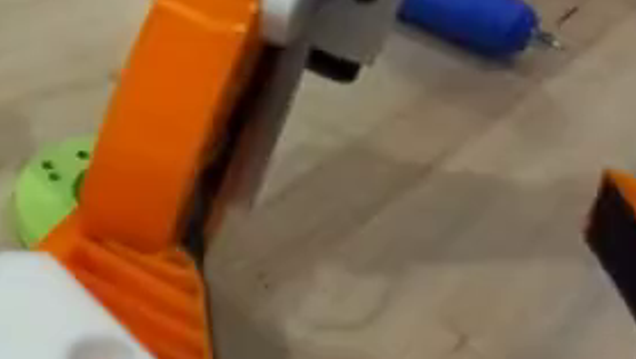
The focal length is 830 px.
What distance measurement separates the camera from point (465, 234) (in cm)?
45.5

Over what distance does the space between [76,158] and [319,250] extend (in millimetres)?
128

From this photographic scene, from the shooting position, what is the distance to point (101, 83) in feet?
1.58

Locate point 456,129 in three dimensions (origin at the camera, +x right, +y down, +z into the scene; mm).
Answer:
(84, -31, 532)

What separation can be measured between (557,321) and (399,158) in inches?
5.02

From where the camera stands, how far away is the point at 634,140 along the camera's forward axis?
571mm

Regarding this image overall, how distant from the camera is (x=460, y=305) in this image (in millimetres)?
413

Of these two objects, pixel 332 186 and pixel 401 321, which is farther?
pixel 332 186

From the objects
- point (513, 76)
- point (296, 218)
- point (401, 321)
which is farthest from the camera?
point (513, 76)

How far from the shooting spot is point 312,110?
0.51 metres

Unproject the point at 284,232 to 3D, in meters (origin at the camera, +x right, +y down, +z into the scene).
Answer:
(-0.017, 0.026, 0.422)

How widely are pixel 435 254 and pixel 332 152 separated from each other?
3.45 inches

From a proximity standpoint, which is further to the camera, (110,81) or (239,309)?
(110,81)

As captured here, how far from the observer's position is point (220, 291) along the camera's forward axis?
0.38 m

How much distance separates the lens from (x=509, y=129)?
546 mm

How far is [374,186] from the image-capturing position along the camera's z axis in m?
0.47

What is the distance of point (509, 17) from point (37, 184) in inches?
13.83

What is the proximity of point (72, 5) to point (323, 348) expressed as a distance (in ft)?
1.01

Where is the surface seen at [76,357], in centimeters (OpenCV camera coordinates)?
(-4.2, 3.1, 14.1)

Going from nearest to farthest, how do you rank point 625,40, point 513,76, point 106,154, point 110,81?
point 106,154, point 110,81, point 513,76, point 625,40

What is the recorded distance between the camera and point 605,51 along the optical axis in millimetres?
661

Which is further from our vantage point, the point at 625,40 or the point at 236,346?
the point at 625,40

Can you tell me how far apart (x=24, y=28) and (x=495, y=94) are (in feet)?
1.02
